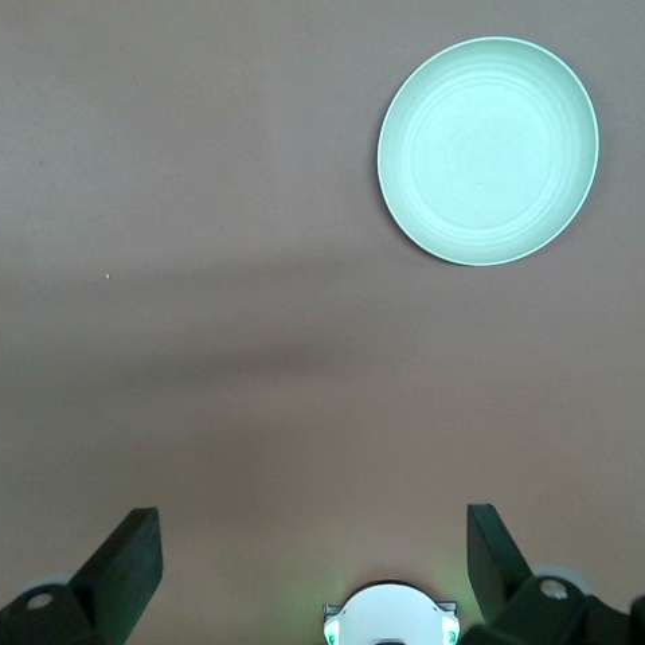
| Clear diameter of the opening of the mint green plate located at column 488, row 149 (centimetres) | 21.2 |
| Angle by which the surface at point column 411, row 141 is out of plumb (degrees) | 77 |
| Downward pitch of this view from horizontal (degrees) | 73 |
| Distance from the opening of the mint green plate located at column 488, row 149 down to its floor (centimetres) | 1.3 |
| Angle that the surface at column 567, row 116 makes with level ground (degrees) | 14 |
